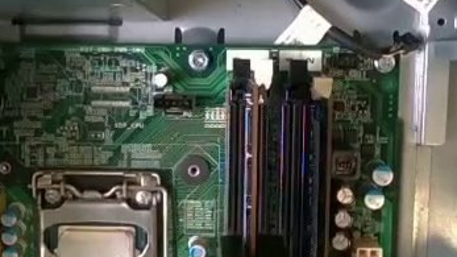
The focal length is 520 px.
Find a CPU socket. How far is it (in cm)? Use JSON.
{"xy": [102, 218], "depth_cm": 20.4}
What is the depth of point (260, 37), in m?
0.211
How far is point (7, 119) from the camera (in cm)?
20.5
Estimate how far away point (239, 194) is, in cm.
19.6
